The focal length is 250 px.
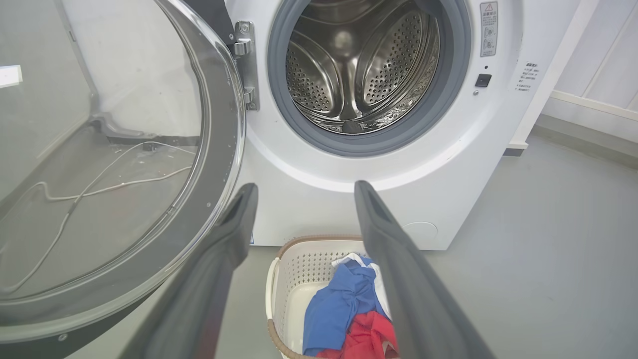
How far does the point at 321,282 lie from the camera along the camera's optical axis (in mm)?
589

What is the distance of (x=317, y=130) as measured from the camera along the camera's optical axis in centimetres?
48.5

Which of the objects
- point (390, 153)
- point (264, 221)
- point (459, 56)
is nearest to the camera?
point (459, 56)

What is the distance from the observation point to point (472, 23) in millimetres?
370

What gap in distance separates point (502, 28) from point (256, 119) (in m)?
0.438

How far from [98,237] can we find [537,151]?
170.3cm

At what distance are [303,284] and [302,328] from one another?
0.313ft

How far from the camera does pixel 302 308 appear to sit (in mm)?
547

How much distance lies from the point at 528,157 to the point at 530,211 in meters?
0.473

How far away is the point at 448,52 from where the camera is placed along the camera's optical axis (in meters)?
0.405

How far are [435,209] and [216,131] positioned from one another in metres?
0.506

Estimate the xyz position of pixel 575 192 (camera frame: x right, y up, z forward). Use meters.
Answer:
(1.078, -0.076, 0.965)

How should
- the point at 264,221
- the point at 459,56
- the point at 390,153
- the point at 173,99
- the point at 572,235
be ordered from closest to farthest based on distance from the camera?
the point at 173,99 < the point at 459,56 < the point at 390,153 < the point at 264,221 < the point at 572,235

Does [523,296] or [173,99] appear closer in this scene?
[173,99]

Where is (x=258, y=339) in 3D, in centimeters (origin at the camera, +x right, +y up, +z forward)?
(-12.0, -34.4, 50.0)

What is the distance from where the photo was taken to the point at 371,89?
785mm

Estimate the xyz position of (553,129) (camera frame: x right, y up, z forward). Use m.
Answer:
(1.457, 0.274, 1.442)

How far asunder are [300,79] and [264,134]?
367mm

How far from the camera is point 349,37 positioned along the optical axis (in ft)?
2.334

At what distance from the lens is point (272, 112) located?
457mm

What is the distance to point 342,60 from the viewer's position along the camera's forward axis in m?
0.746

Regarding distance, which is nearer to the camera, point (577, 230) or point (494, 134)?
point (494, 134)

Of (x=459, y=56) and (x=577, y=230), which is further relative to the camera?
(x=577, y=230)
